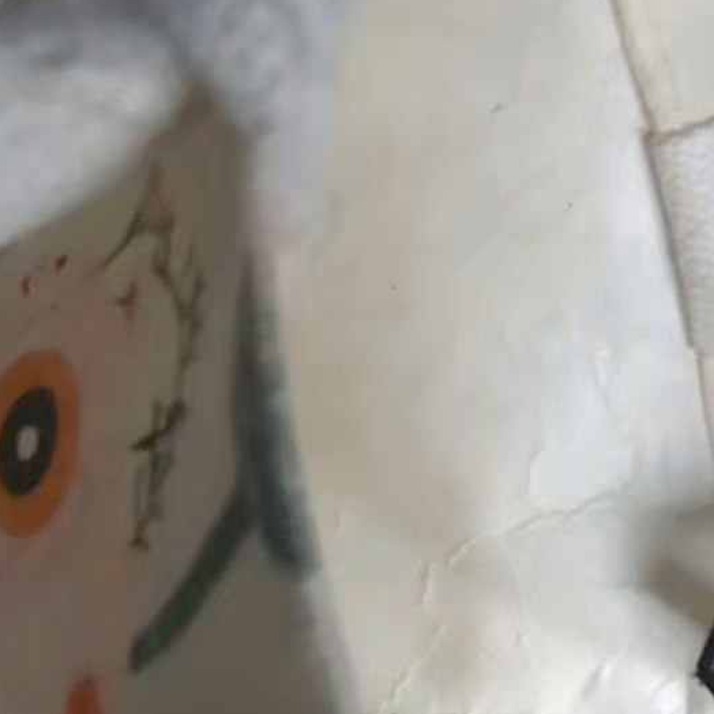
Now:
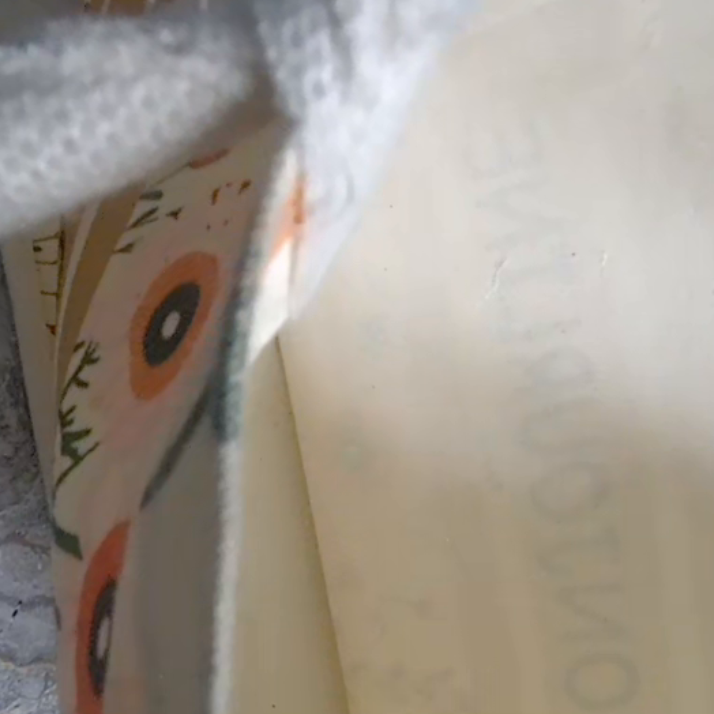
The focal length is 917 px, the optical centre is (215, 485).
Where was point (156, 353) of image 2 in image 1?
moved
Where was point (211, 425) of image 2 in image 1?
moved
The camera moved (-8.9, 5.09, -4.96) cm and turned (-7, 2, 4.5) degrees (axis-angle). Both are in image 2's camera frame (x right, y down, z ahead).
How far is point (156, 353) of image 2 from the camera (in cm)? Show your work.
Match in image 1: it moved, so can't triangulate
Depth ~ 10.3 cm
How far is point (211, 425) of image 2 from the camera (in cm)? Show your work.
Match in image 1: it moved, so can't triangulate
Depth ~ 8.6 cm
